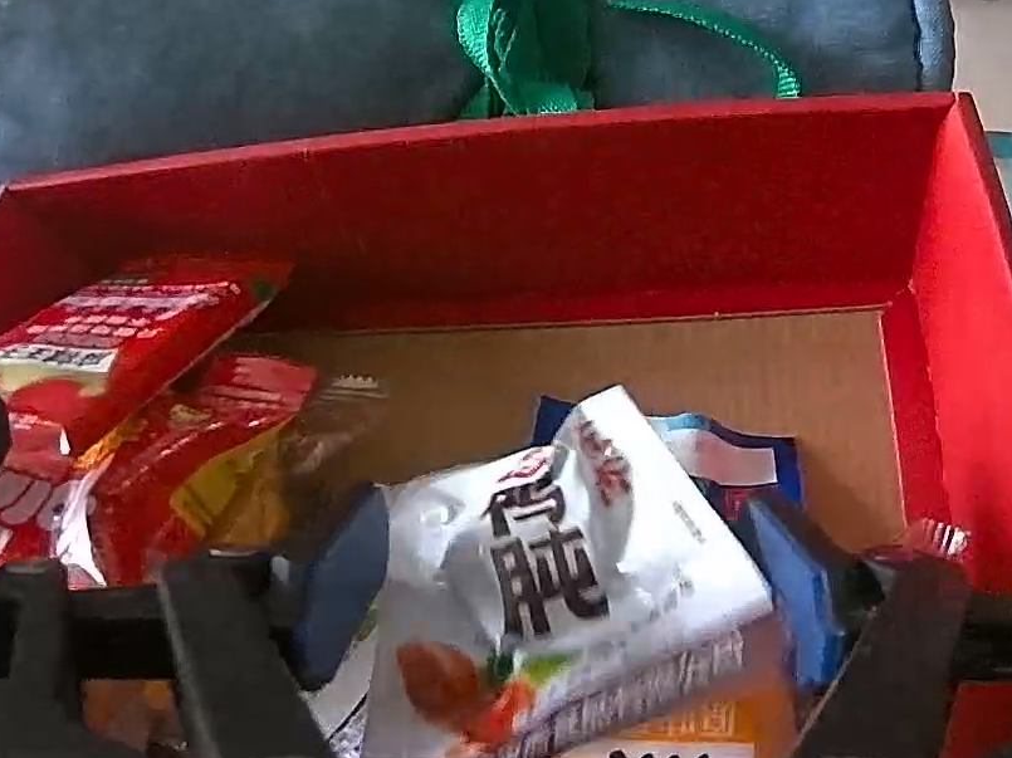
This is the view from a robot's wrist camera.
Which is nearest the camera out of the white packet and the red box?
the white packet
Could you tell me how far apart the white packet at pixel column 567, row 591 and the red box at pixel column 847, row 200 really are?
5.5 inches
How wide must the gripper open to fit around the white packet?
2.2 inches
